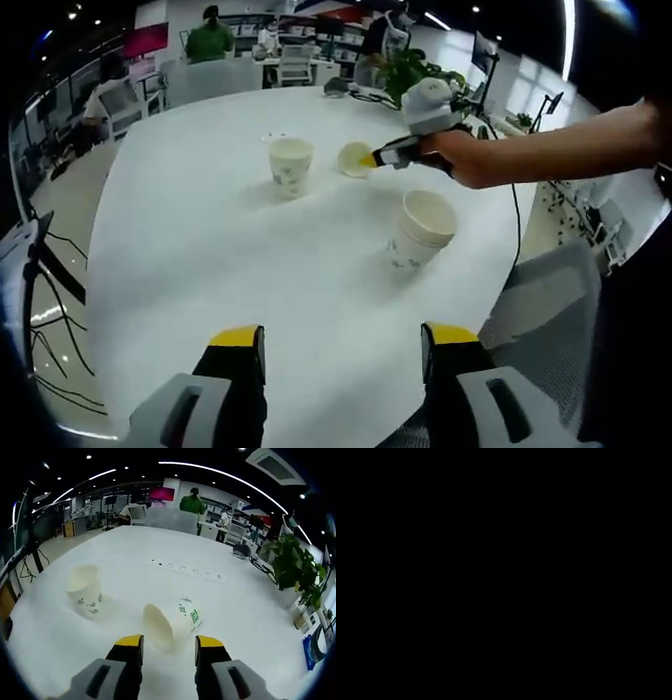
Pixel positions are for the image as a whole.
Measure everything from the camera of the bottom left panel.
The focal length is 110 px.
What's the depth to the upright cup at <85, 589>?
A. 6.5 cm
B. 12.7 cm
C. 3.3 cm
B. 12.7 cm

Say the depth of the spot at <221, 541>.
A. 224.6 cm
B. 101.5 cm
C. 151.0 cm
A. 224.6 cm

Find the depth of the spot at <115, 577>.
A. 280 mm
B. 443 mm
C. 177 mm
A. 280 mm

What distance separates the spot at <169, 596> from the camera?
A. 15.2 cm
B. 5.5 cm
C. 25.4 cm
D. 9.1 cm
C. 25.4 cm

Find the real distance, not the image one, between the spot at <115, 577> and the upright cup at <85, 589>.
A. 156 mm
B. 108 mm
A. 156 mm

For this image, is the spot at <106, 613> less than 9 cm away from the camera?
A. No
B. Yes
A. No

